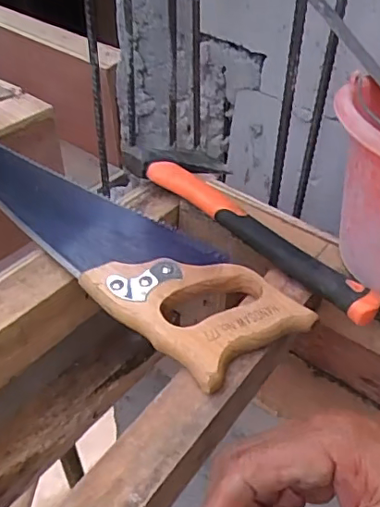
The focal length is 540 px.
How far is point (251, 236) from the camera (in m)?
0.573
